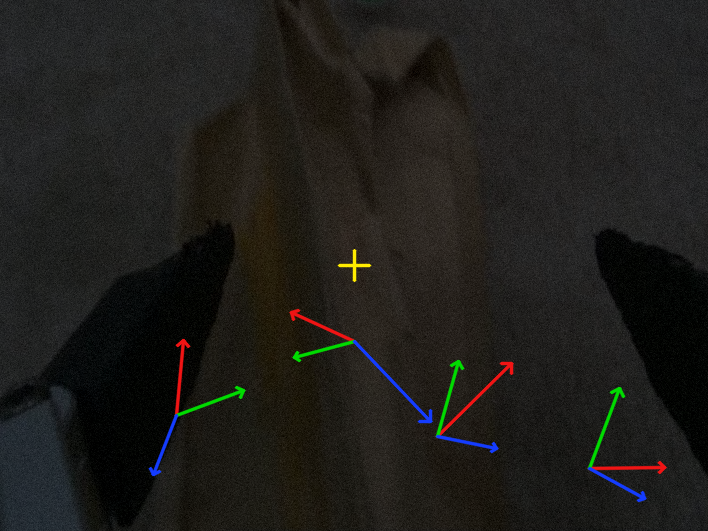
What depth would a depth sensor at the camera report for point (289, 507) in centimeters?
Approximately 13.7 cm
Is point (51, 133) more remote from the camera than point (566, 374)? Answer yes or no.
Yes
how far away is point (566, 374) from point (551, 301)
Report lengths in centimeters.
Approximately 2.2 cm
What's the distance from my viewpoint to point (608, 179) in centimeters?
Approximately 19.2 cm
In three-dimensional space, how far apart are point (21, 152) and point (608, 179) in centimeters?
Approximately 25.3 cm
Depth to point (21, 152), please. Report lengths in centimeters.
Approximately 19.6 cm
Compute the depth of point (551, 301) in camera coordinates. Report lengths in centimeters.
Approximately 17.0 cm
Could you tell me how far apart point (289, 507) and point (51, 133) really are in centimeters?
Approximately 16.1 cm
